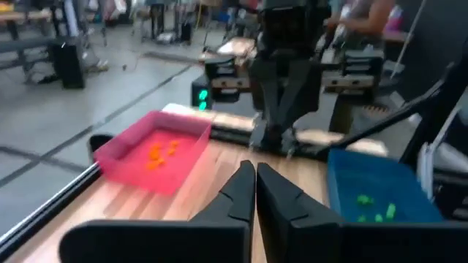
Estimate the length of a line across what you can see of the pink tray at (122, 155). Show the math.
Actual size ≈ 20.3 cm
Opposite edges: (114, 137), (197, 160)
Size in pixels = sqrt((197 - 114)^2 + (160 - 137)^2) = 86 px
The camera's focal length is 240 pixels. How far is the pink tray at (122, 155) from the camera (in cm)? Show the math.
Distance from the camera = focal length * actual size / size in pixels = 240 * 20.3 / 86 = 56.7 cm
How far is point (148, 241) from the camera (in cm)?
3.4
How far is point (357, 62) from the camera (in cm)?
23.4
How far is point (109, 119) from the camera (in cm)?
246.5
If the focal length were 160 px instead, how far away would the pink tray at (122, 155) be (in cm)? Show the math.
Distance from the camera = focal length * actual size / size in pixels = 160 * 20.3 / 86 = 37.8 cm
